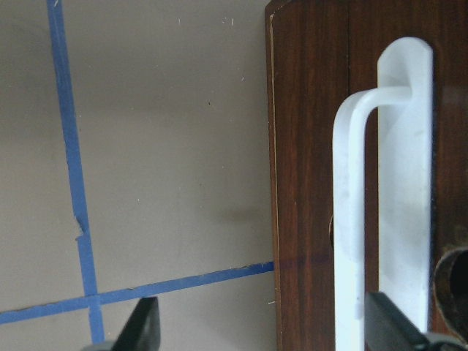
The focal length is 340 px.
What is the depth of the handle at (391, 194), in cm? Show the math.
True size ≈ 3.9 cm
Opposite edges: (334, 194), (429, 194)
Size in pixels = 429 - 334 = 95 px
Depth = focal length × true size / size in pixels = 340 × 3.9 / 95 = 14.0 cm
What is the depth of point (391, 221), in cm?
15.7
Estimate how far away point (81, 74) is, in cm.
25.3
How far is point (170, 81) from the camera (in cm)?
27.3
